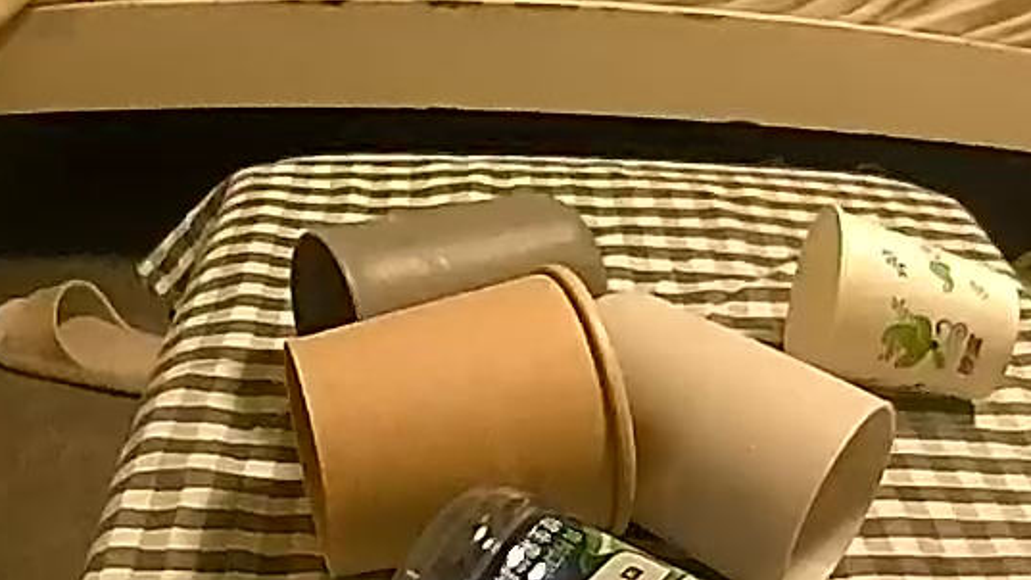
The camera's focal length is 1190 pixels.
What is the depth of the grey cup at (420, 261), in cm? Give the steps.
Physical size: about 10.8 cm
Edge pixels: (291, 280), (593, 237)
Size in the image = sqrt((593 - 291)^2 + (280 - 237)^2) = 305 px
Depth = focal length * physical size / size in the image = 1190 * 10.8 / 305 = 42.1 cm
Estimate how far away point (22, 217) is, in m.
1.584
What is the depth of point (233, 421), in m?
0.419
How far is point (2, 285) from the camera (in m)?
1.456
